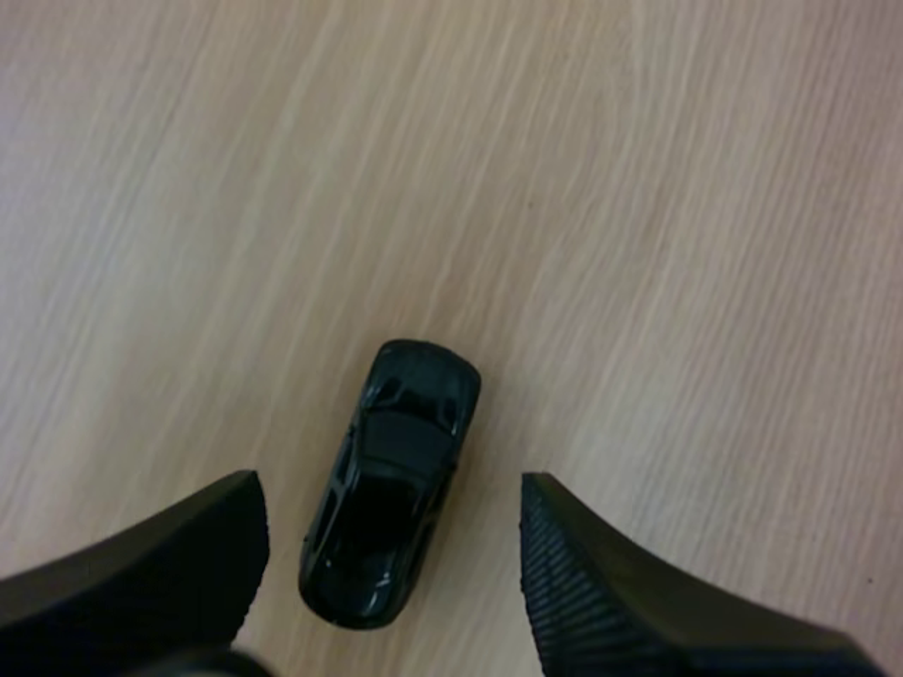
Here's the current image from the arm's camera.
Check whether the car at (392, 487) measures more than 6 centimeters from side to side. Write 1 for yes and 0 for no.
0
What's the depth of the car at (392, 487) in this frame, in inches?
4.9 inches.
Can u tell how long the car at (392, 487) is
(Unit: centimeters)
6.8 centimeters.
